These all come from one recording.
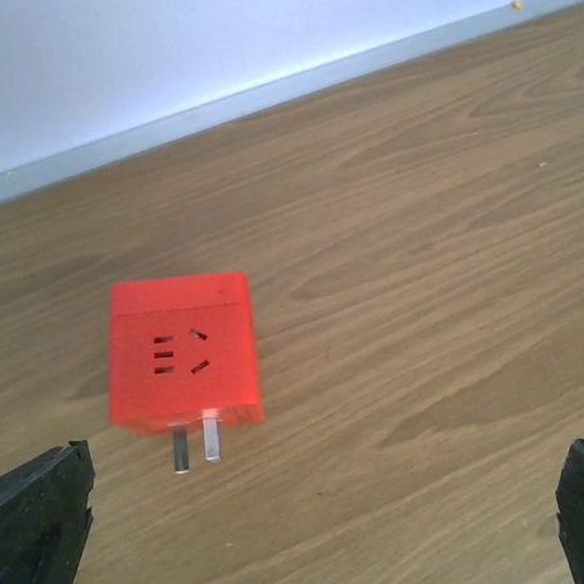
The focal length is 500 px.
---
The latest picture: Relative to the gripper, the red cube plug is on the left.
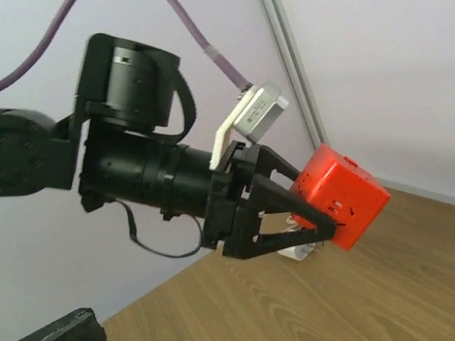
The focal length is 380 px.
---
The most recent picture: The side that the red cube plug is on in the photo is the right.
